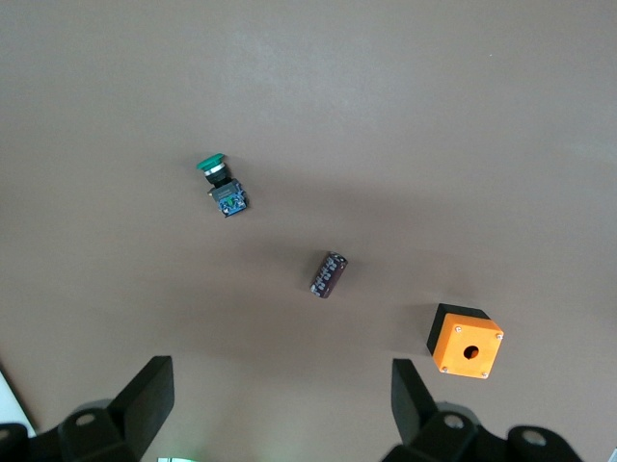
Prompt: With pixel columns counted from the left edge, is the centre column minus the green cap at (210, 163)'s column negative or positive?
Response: positive

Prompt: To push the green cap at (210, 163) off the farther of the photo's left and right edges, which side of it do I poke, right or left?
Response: left

